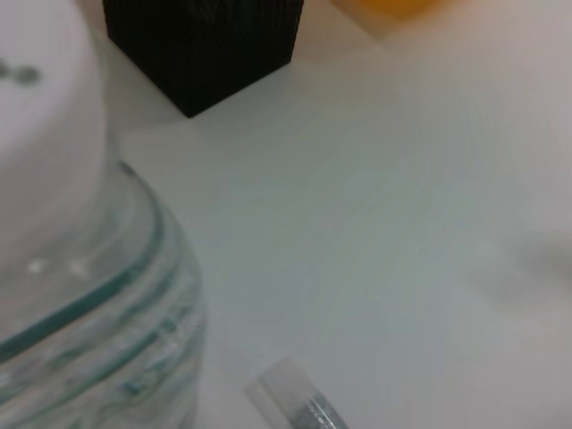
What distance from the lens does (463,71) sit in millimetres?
319

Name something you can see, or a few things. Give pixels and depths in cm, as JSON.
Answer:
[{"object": "pen holder", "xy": [205, 45], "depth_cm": 24.0}]

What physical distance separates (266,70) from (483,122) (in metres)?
0.122

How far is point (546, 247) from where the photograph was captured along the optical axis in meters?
0.266

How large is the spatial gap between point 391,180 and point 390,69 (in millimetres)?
77

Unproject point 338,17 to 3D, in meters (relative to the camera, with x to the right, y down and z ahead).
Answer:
(0.035, -0.119, 0.326)

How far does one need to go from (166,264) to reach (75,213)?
4.6cm

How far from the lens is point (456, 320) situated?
0.788 ft

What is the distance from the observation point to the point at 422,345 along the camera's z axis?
232mm

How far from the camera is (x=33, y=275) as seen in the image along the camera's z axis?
223mm

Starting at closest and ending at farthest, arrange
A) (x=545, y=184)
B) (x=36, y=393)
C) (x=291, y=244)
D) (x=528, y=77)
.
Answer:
(x=36, y=393)
(x=291, y=244)
(x=545, y=184)
(x=528, y=77)

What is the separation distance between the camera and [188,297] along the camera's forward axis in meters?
0.227

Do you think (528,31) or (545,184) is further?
(528,31)

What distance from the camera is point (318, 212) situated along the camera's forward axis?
0.257 meters

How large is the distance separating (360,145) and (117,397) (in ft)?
0.540

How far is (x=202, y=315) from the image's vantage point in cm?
22.4

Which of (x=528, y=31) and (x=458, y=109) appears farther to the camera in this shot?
(x=528, y=31)

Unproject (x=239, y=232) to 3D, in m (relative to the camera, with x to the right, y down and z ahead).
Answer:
(-0.018, 0.007, 0.245)
